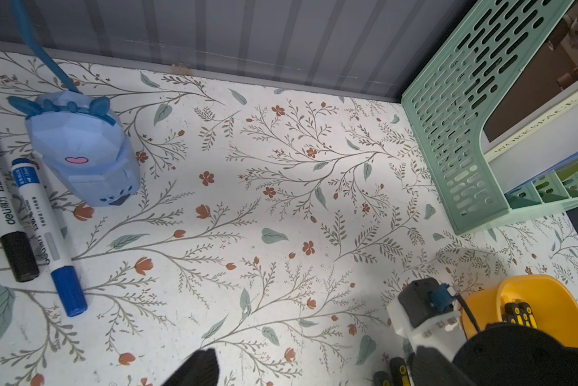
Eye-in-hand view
- Does the green organiser located at column 451, row 99 appear on the left or right relative to the tool tip? Use a full sentence.
- Aligning the TCP with the green organiser located at column 451, row 99 requires a shift to the right.
- Camera-to-green organiser located at column 451, row 99 range? Use a full sentence.
- The photo places the green organiser located at column 451, row 99 at a depth of 16 in.
- End effector frame, image vertical: up or down toward the green organiser located at column 451, row 99? Use a full sentence.
- Seen from the hand camera, aiming at the green organiser located at column 451, row 99 calls for a shift up.
